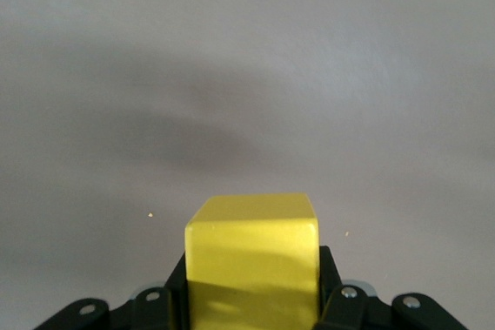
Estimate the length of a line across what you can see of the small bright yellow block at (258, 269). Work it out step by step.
Real span ≈ 5.0 cm
Endpoints: (187, 269), (318, 269)
Span in the image = 318 − 187 = 131 px
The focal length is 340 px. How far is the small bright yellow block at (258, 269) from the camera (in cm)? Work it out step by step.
Depth = focal length × real span ÷ span in the image = 340 × 5.0 ÷ 131 = 13.0 cm
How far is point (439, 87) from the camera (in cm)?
39.2
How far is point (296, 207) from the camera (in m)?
0.146
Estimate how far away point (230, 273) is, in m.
0.125
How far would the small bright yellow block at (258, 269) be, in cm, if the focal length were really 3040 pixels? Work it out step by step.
Depth = focal length × real span ÷ span in the image = 3040 × 5.0 ÷ 131 = 116.0 cm
